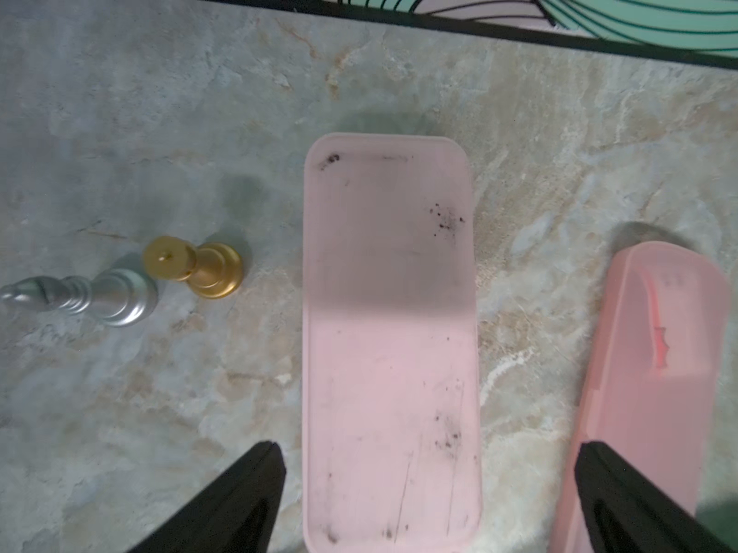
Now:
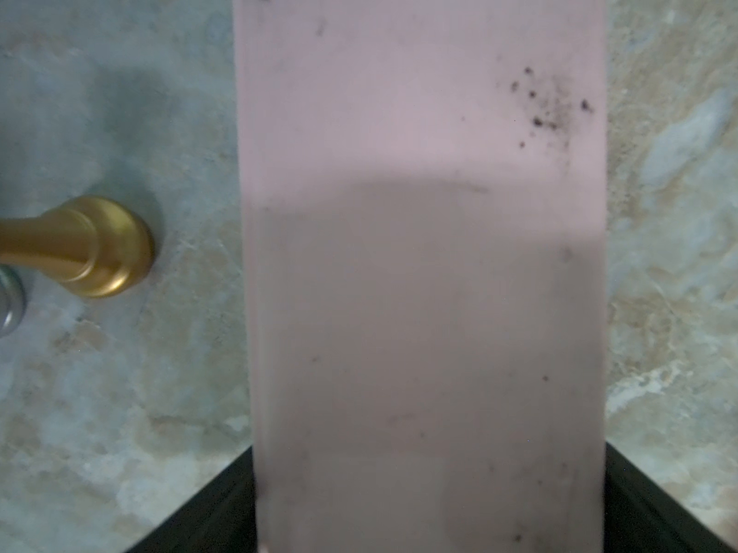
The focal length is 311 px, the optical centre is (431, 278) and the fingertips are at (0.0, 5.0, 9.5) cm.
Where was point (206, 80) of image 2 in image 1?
[285, 185]
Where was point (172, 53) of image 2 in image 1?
[267, 169]
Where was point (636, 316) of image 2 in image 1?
[510, 322]
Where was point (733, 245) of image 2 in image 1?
[557, 287]
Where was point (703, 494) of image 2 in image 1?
[548, 422]
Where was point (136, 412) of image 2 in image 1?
[219, 371]
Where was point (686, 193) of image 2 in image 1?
[533, 260]
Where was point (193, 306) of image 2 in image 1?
[264, 307]
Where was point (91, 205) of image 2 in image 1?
[219, 247]
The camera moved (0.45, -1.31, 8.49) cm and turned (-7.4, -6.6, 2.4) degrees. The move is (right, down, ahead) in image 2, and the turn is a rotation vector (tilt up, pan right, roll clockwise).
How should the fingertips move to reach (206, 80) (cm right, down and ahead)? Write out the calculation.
Match in image 1: (285, 185)
Lens distortion: small
With the camera's turn undone = (285, 185) rotated by (7.4, 6.6, -2.4) degrees = (317, 150)
Disparity in x = 317 − 206 = 111 px
Pixels from centre = 317 − 431 = -114 px
Depth = (focal length × move right − pixels from centre × move ahead) ÷ disparity = (311 × 0.45 − (-114) × 8.49) ÷ 111 = (139.95 − (-967.86)) ÷ 111 = 1107.81 ÷ 111 = 10.0 cm
Right of the camera ≈ -7.3 cm
Down from the camera ≈ -6.0 cm
Offset = (right, down, depth) − fingertips = (-7.3, -6.0, 10.0) − (0.0, 5.0, 9.5) = (-7.3, -11.0, 0.5) cm
Is that point where the fingertips would close? no
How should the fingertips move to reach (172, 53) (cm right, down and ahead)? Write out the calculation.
Match in image 1: (267, 169)
Lens distortion: small
With the camera's turn undone = (267, 169) rotated by (7.4, 6.6, -2.4) degrees = (298, 135)
Disparity in x = 298 − 172 = 126 px
Pixels from centre = 298 − 431 = -133 px
Depth = (focal length × move right − pixels from centre × move ahead) ÷ disparity = (311 × 0.45 − (-133) × 8.49) ÷ 126 = (139.95 − (-1129.17)) ÷ 126 = 1269.12 ÷ 126 = 10.1 cm
Right of the camera ≈ -8.5 cm
Down from the camera ≈ -6.9 cm
Offset = (right, down, depth) − fingertips = (-8.5, -6.9, 10.1) − (0.0, 5.0, 9.5) = (-8.5, -11.9, 0.6) cm
Is that point where the fingertips would close? no
